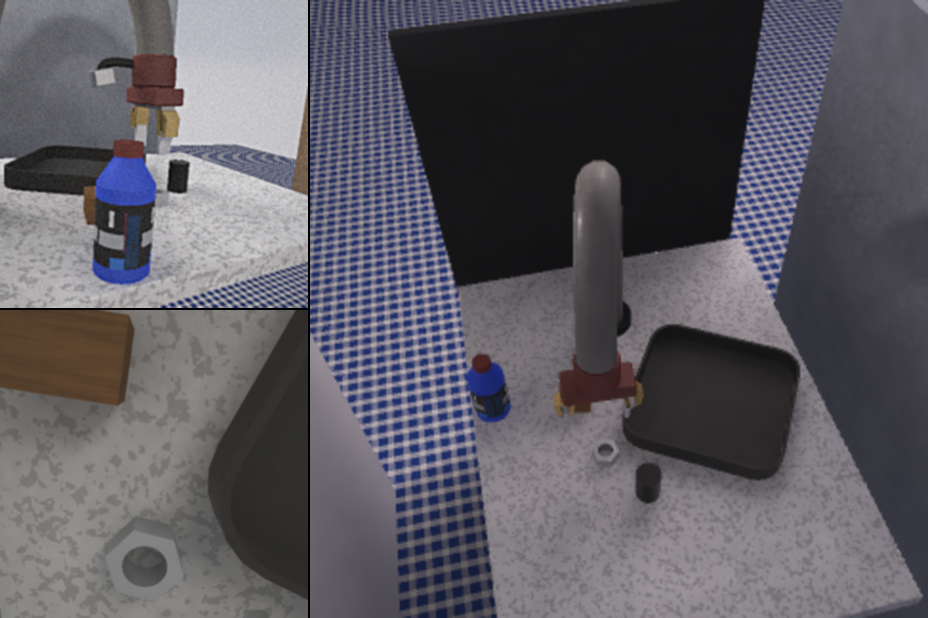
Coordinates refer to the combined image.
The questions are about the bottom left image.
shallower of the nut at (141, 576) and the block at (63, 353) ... block
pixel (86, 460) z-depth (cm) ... 19.0
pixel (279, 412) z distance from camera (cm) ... 18.0
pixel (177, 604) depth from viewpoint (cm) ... 21.1
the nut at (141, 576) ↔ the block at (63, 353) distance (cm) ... 12.9
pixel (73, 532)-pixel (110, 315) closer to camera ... pixel (110, 315)
